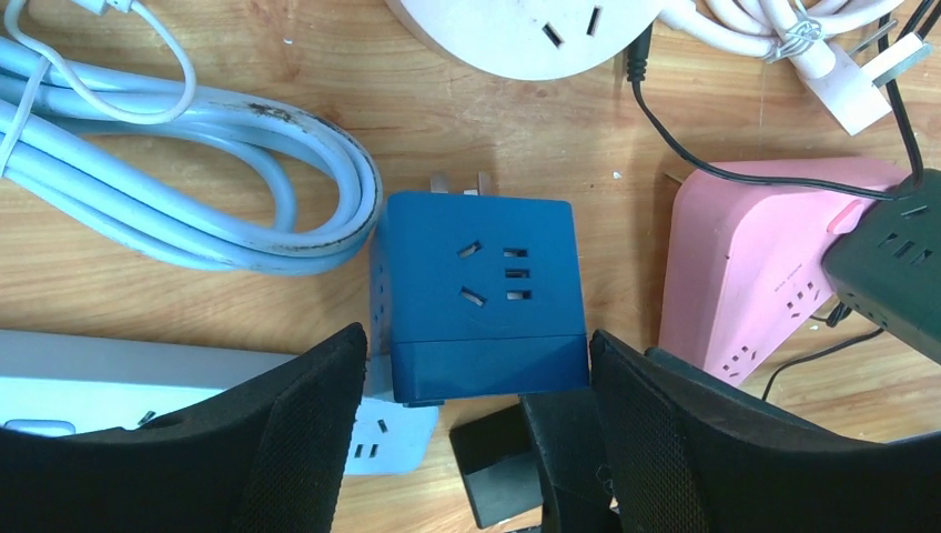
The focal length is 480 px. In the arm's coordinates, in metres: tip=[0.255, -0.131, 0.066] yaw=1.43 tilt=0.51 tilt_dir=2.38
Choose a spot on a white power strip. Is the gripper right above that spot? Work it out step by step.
White power strip: pixel (83, 383)
Going straight down, the gripper lands at: (436, 255)
Gap right in the picture ≈ -0.122 m
Gap up in the picture ≈ -0.019 m
Picture right, in the arm's axes = (cos(yaw), sin(yaw)) = (cos(1.43), sin(1.43)) = (0.140, 0.990)
Picture up, in the arm's axes = (-sin(yaw), cos(yaw)) = (-0.990, 0.140)
Move = gap right * picture right + gap up * picture up = -0.122 * (0.140, 0.990) + (-0.019) * (-0.990, 0.140) = (0.002, -0.123) m
Target = tip + move = (0.255, -0.131) + (0.002, -0.123) = (0.257, -0.254) m
Distance to move = sqrt(0.002^2 + (-0.123)^2) = 0.123 m
Lined up (within 0.02 m)? 0.123 >= 0.02, so no
